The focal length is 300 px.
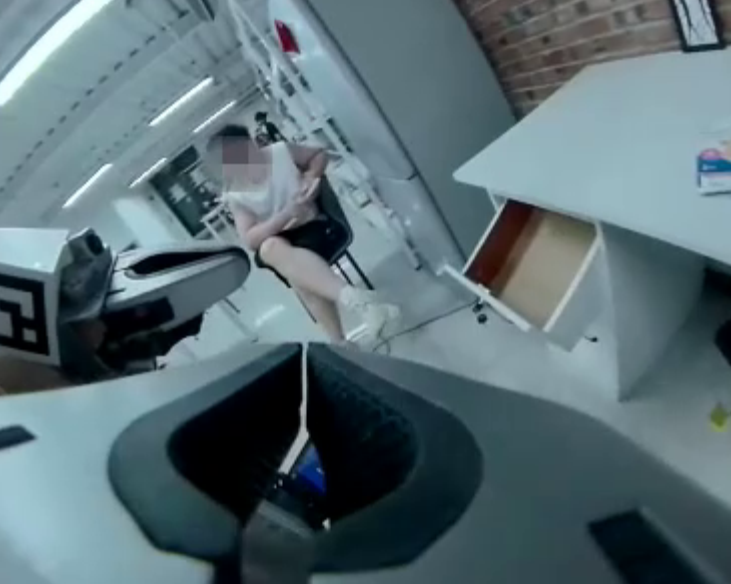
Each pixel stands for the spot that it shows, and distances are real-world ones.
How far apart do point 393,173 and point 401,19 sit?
58.1 cm

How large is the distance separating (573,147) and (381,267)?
1.67 metres

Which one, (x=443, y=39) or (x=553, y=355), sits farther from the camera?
(x=553, y=355)

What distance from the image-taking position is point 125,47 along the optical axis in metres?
1.80

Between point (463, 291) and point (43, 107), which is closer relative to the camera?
point (463, 291)

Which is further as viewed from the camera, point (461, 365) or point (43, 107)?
point (43, 107)

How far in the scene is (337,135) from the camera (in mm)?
1365

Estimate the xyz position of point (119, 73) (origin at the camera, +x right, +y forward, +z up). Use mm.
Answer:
(-2734, 2065, 2306)

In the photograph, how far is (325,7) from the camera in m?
0.68

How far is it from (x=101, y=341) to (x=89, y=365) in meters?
0.02

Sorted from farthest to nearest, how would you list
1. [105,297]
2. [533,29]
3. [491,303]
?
[533,29] → [491,303] → [105,297]

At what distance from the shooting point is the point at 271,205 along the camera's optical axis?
1.36 m

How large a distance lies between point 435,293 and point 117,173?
478.8 centimetres

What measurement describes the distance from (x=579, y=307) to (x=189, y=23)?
12.884ft

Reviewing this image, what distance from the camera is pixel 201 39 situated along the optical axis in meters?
2.58

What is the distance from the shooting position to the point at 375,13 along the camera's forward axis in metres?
0.74

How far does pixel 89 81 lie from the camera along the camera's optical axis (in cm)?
186.7

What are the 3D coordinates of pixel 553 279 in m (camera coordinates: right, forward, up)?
(0.435, 0.675, 0.012)

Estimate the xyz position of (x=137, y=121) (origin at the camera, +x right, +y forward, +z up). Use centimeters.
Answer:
(-328.7, 309.2, 231.9)

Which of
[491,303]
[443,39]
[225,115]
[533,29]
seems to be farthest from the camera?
[225,115]

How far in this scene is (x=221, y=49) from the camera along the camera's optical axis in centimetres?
304.6

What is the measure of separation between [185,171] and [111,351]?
15.618ft

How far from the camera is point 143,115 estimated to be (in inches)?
121.61
